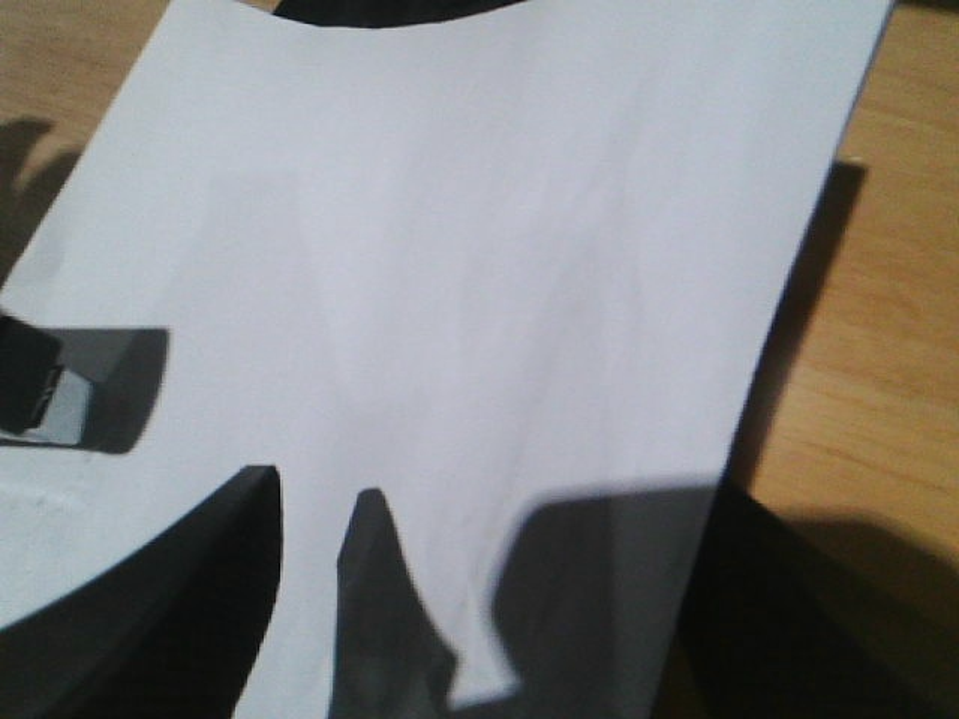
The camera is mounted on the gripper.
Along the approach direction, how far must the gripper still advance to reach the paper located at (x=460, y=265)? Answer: 2.4 inches
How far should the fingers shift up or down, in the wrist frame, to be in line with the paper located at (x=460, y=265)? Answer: up: 1.0 inches
